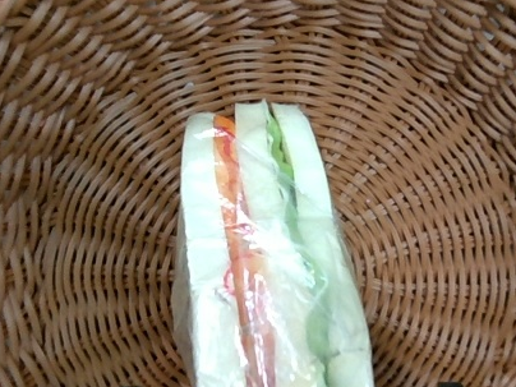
Can you tell me how I should move the hand, sideways, vertically and forward or back, to get to the wrapped sandwich at pixel column 276, row 332? (Unit: cm) Format: JSON Count right and up and forward as positive. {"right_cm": -0.1, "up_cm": 2.5, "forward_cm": -2.8}
Can you tell me how I should move the hand, sideways, vertically and forward or back, to get to the reddish-brown wicker basket at pixel column 512, row 190? (Unit: cm) Format: JSON Use signs: + is right and up and forward. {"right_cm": 9.7, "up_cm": 5.1, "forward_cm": 6.6}
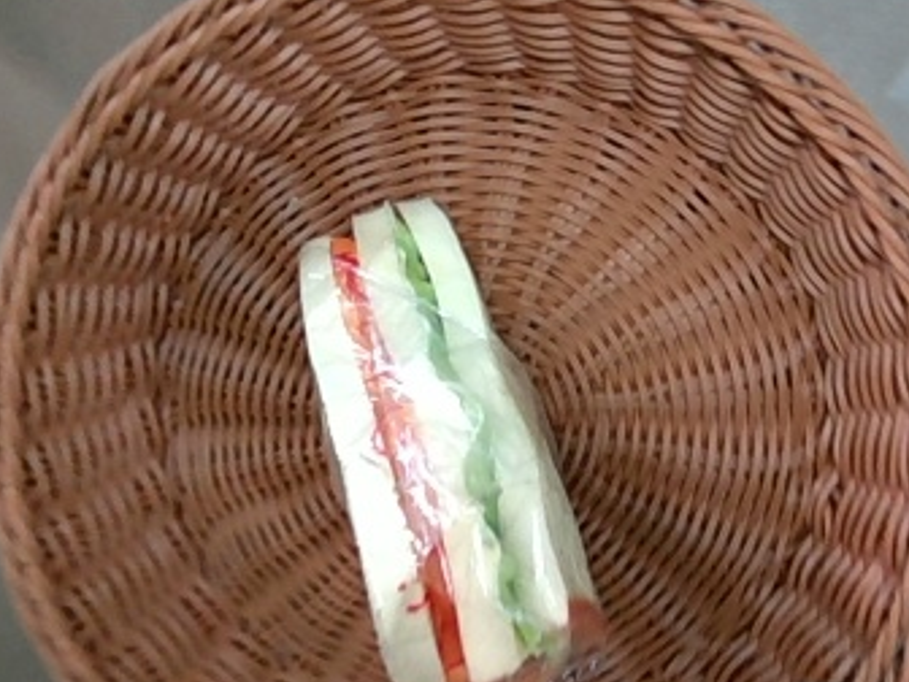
Can you tell me how I should move the hand, sideways, vertically and forward or back, to get to the sandwich? (Unit: cm) Format: JSON Use signs: + is right and up and forward. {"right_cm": -1.5, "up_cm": 0.0, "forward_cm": 9.5}
Can you tell me how I should move the hand, sideways, vertically and forward or back, to get to the reddish-brown wicker basket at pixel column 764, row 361? (Unit: cm) Format: JSON Count right and up and forward as positive. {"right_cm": 7.9, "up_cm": 1.2, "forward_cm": 17.2}
